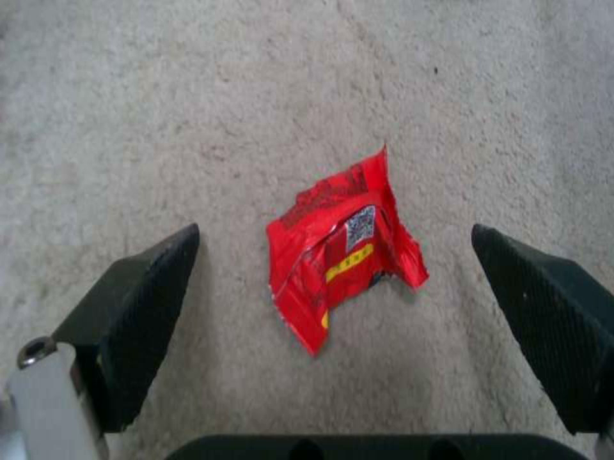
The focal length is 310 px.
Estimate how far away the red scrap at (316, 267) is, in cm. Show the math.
True size ≈ 5.5 cm
Edges: (272, 297), (398, 214)
Size in the image = √((398 - 272)² + (297 - 214)²) = 151 px
Distance from the camera = focal length × true size / size in the image = 310 × 5.5 / 151 = 11.3 cm
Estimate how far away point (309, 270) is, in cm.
11.2
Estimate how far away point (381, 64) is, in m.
0.17
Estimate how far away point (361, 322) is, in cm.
13.0
